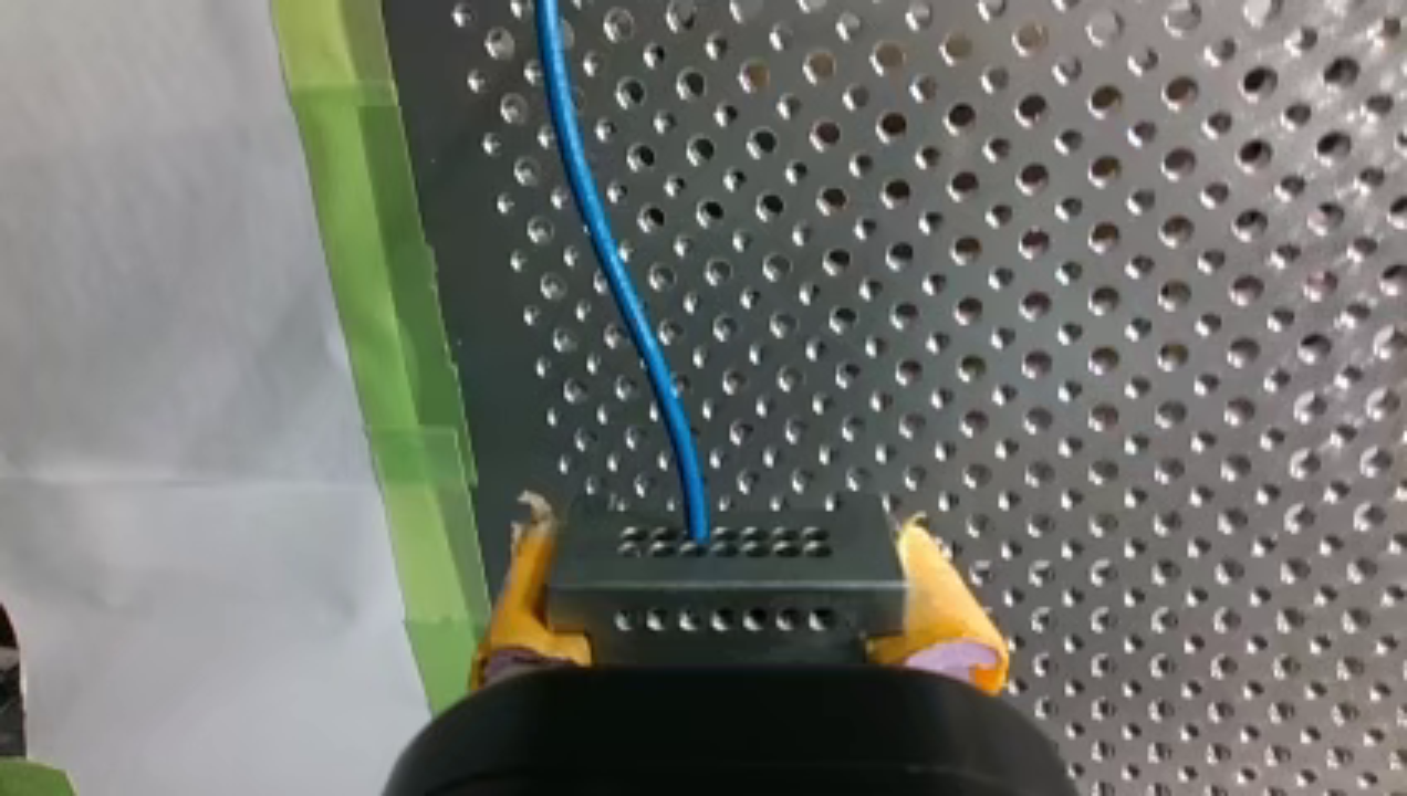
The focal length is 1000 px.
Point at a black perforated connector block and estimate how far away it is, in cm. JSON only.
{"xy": [768, 595], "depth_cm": 11.7}
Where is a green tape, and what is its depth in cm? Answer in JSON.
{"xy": [379, 343], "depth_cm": 37.5}
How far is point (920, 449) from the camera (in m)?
0.346
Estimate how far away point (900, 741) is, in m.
0.083
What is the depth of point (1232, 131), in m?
0.285
